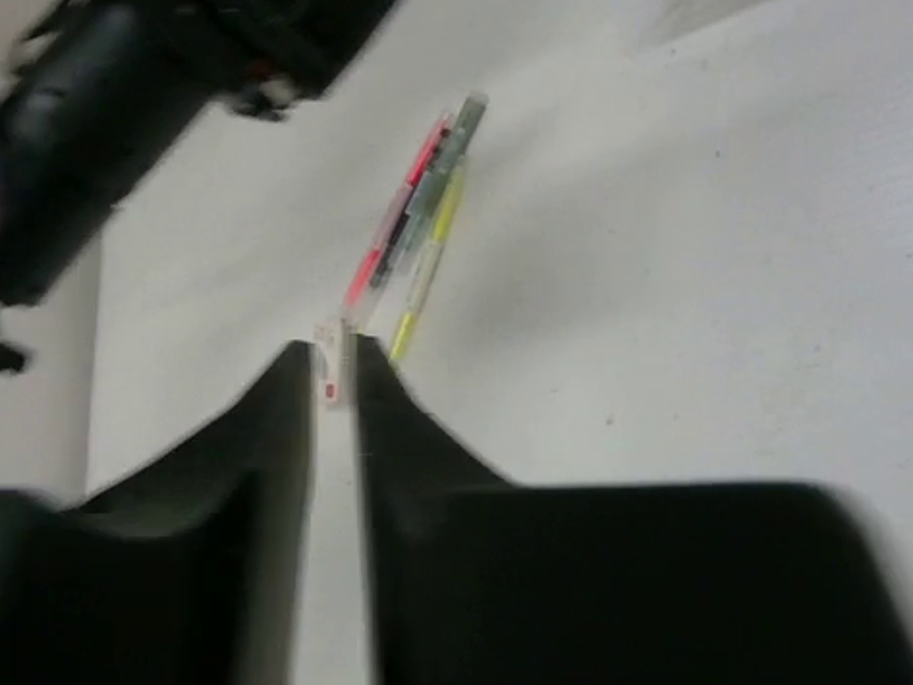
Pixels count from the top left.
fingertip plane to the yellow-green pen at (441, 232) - 22.5 cm
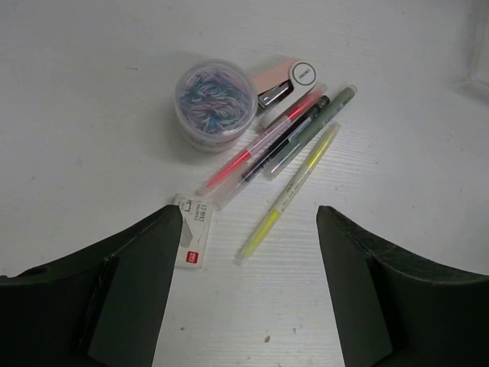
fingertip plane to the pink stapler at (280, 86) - 14.8 cm
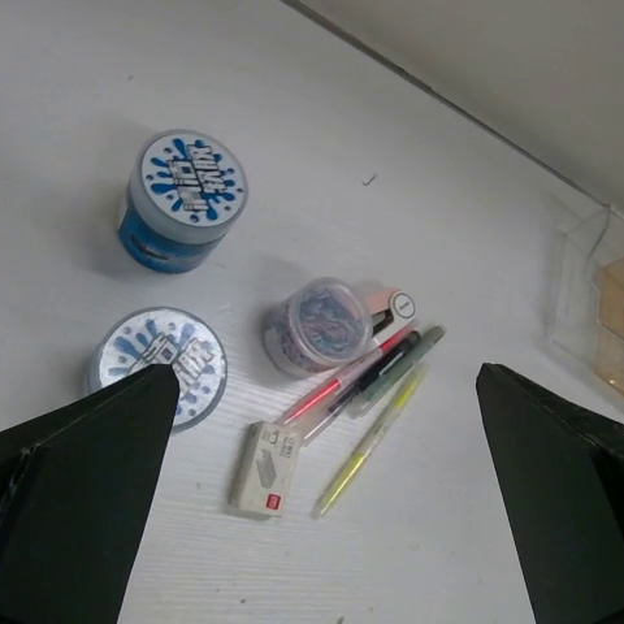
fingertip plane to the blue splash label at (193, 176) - 16.2 cm
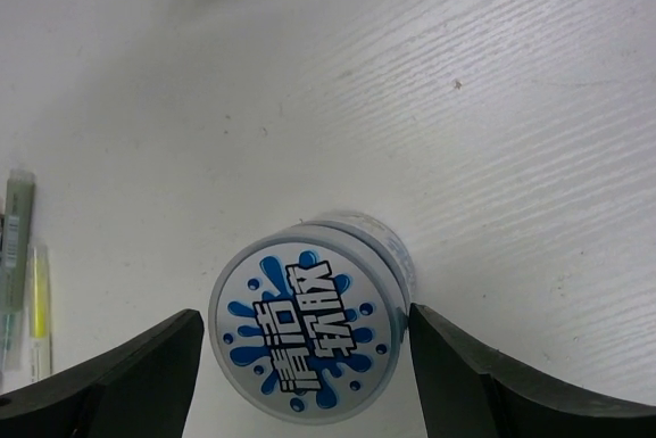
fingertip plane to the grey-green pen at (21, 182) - 10.2 cm
